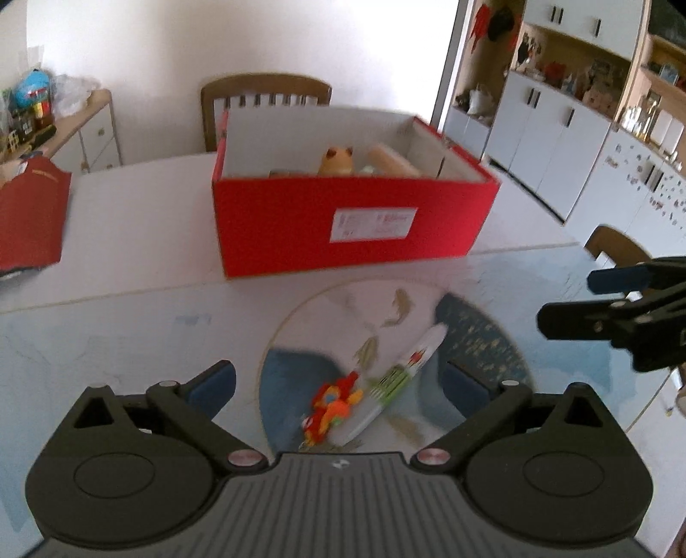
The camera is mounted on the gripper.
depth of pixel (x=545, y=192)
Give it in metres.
Roughly 1.878 m.
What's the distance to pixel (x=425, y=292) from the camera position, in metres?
The depth is 0.318 m.
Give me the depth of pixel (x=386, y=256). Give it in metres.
Approximately 0.330 m.
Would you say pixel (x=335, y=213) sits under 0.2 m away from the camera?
No
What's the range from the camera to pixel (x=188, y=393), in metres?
Close to 0.097 m.
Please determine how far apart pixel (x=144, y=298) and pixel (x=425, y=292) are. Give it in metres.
Looks like 0.278 m.
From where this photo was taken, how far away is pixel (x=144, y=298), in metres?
0.264 m, roughly.
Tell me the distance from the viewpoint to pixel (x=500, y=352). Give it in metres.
0.276 m.
